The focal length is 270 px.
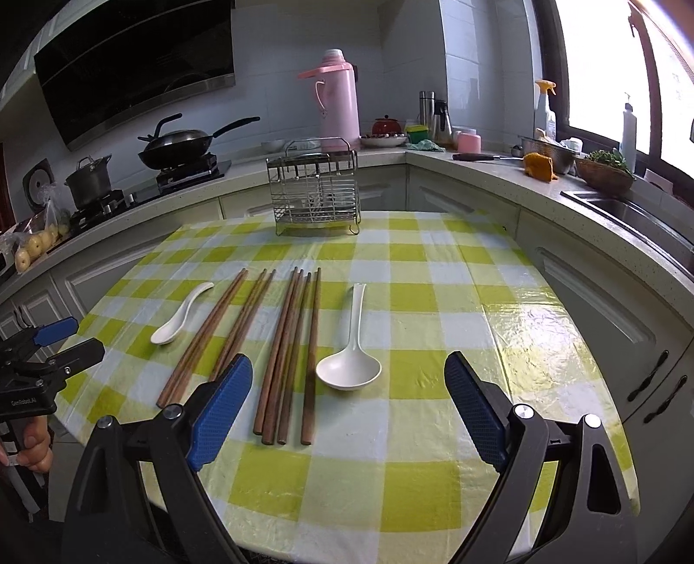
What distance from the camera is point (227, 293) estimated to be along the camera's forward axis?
35.1 cm

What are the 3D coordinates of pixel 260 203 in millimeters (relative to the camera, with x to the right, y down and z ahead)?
(-256, -239, 713)

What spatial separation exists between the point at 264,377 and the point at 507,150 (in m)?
1.267

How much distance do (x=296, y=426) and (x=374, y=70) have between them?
1497mm

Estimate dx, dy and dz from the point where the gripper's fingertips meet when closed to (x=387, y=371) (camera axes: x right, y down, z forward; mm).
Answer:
(35, 42, 109)

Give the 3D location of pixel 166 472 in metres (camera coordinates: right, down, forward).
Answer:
(-0.049, 0.050, 0.045)

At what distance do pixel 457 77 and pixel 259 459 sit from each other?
46.52 inches

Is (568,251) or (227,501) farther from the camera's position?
(568,251)

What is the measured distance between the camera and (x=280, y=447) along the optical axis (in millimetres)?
180

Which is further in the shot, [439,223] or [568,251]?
[439,223]

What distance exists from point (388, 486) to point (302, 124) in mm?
1355

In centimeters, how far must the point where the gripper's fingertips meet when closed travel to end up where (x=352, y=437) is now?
10.1

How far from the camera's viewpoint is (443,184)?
67.2 cm

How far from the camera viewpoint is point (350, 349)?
10.03 inches

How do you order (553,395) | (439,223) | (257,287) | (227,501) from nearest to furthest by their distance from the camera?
(227,501)
(553,395)
(257,287)
(439,223)

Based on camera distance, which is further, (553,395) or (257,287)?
(257,287)

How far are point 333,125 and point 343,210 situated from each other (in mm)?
456

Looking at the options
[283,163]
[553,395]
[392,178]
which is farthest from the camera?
[392,178]

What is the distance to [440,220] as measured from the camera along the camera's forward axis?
1.706 feet

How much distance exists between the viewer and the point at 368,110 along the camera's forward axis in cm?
116.2

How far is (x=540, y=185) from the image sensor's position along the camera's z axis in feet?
1.419

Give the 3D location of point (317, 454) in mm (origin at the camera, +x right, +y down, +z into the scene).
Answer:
(-24, 129, 176)

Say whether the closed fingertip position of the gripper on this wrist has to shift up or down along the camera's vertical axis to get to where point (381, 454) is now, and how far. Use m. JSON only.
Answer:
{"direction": "down", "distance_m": 0.091}

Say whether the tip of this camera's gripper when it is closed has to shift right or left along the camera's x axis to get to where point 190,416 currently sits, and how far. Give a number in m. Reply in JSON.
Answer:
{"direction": "left", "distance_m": 0.054}

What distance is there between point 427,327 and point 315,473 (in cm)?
18.6

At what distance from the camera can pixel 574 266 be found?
0.362 m

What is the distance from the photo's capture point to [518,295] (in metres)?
0.309
